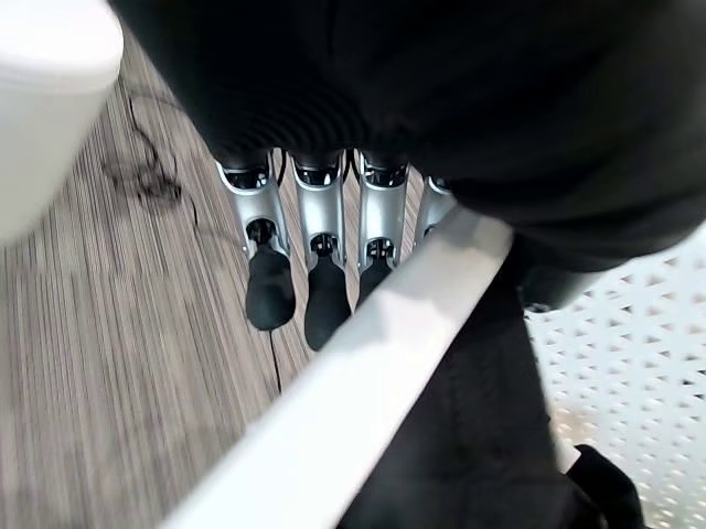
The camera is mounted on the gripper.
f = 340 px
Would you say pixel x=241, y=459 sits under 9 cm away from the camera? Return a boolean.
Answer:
true
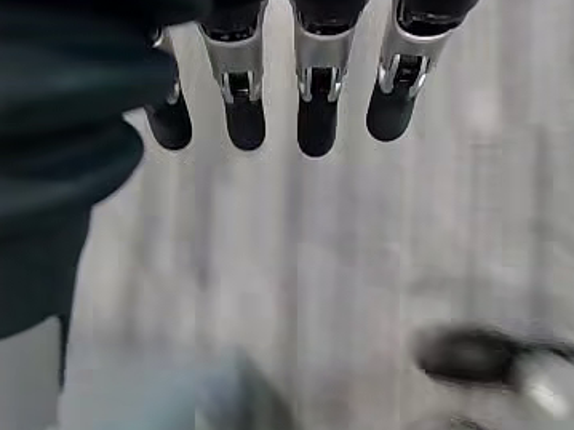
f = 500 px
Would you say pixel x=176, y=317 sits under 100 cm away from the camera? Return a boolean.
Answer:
true
